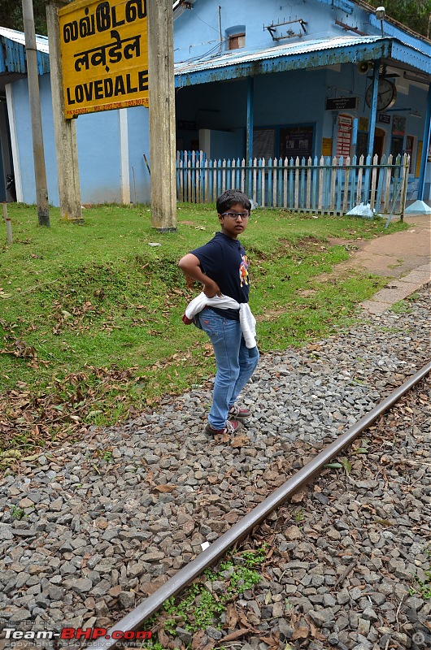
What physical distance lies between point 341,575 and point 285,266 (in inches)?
269

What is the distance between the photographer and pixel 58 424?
14.4ft

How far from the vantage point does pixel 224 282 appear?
12.3 ft

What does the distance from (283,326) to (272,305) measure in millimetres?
810

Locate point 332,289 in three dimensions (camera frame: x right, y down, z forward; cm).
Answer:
(183, -56, 830)

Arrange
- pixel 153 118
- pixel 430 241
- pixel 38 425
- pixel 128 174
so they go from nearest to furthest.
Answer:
pixel 38 425 < pixel 153 118 < pixel 430 241 < pixel 128 174

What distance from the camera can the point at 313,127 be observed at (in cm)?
1711

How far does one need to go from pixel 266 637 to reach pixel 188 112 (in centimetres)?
1978

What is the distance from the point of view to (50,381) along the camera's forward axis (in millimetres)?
4977

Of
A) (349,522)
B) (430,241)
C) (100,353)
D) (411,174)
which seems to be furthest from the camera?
(411,174)

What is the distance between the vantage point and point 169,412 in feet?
15.0

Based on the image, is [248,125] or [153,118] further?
[248,125]

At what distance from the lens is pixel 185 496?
3445mm

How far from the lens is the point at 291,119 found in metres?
17.6

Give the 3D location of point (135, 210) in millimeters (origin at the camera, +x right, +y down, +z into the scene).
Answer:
(-2031, -2897, 13398)

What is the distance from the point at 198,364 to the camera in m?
5.59

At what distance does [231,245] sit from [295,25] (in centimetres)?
1719

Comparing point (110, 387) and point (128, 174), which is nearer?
point (110, 387)

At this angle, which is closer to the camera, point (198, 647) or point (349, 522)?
point (198, 647)

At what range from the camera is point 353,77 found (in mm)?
17609

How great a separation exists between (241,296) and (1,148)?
17710 mm

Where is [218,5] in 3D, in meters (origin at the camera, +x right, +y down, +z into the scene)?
(0.11, -12.07, 19.92)

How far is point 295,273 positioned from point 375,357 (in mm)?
3351
